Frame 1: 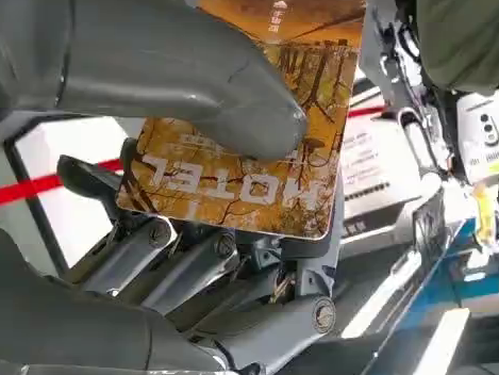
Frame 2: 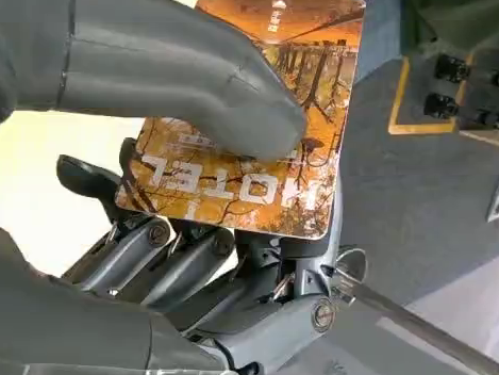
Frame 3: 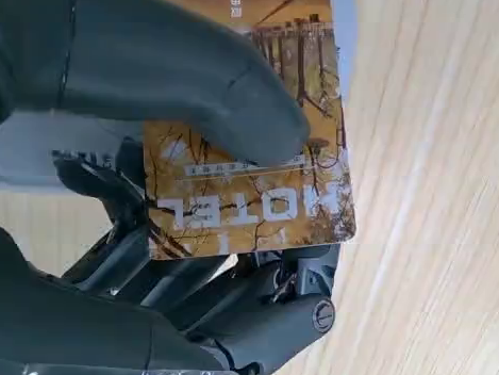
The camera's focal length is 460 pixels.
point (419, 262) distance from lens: 0.2 m
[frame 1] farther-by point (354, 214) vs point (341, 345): 3.4 m
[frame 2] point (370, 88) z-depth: 1.8 m
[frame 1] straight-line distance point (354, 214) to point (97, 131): 4.7 m
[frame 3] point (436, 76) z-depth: 0.2 m
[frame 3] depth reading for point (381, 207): 0.2 m
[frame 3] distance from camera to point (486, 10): 0.2 m
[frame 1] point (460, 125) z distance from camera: 1.7 m
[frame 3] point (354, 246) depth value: 0.2 m
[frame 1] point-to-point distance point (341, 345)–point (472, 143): 2.8 m
